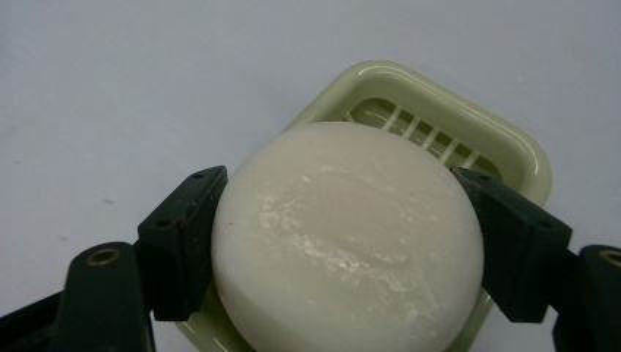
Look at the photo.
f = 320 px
1. Out of point column 79, row 52 and the round white soap bar located at column 344, row 242, which is closer in?
When point column 79, row 52 and the round white soap bar located at column 344, row 242 are compared by distance to the camera, the closer is the round white soap bar located at column 344, row 242.
2. Please tell me the depth of point column 254, row 233 as seen from the camera. Roughly is fine.
From the lens, point column 254, row 233 is about 0.07 m away.
3. Give a pixel on a pale green soap dish, and its distance along the optical axis in m.
column 469, row 125, 0.12 m
